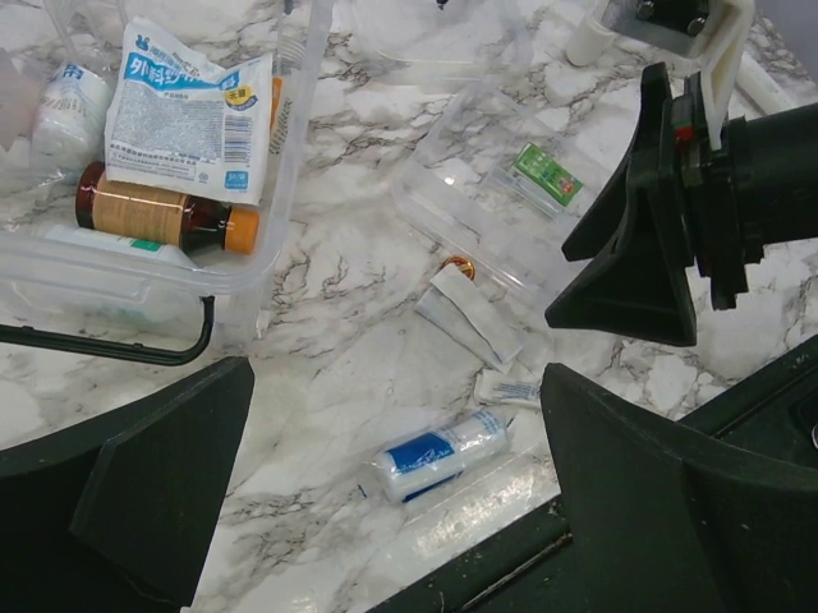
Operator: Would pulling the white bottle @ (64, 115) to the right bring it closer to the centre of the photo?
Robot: Yes.
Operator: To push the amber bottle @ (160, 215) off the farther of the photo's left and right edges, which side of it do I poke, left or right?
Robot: Left.
